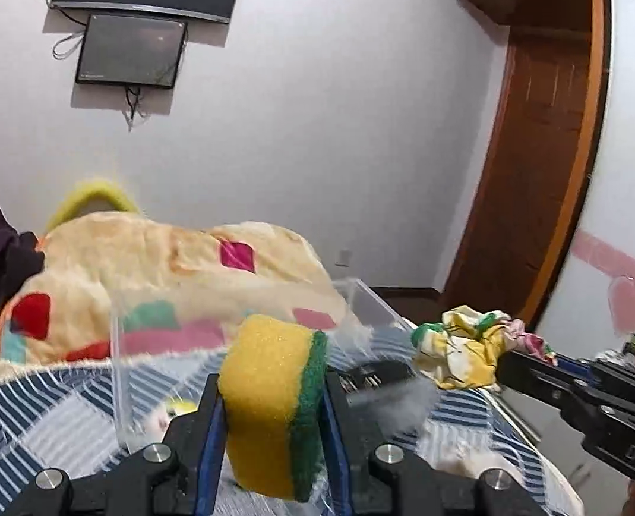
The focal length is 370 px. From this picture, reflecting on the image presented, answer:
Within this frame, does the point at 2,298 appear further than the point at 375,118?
No

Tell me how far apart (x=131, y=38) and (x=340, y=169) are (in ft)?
3.80

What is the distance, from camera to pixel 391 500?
0.201 feet

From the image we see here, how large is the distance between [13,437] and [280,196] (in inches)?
62.87

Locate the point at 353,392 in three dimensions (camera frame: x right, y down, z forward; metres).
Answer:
(0.026, 0.091, 0.238)

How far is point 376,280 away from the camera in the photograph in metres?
2.27

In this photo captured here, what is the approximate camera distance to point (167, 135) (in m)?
1.35

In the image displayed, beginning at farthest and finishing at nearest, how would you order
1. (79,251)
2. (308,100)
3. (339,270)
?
(339,270) > (308,100) > (79,251)

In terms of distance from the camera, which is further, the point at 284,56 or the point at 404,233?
the point at 404,233

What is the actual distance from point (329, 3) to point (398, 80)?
1.838 ft

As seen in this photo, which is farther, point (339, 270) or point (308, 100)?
point (339, 270)

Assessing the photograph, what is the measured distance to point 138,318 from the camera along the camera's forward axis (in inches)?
11.88

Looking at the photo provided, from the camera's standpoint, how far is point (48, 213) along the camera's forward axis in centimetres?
120.4

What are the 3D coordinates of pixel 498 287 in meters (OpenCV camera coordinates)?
(1.137, 0.158, 2.086)

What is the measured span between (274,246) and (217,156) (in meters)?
0.80

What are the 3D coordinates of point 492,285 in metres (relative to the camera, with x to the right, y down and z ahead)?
(1.111, 0.147, 2.130)

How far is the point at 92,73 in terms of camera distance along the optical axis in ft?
3.42

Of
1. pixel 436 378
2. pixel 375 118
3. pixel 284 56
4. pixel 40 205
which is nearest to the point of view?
pixel 436 378

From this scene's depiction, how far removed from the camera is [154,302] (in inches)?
11.94

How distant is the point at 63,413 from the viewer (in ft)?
0.76

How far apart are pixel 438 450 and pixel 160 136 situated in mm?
1458

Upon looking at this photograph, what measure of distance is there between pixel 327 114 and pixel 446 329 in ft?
5.38

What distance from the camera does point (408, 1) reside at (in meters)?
1.60
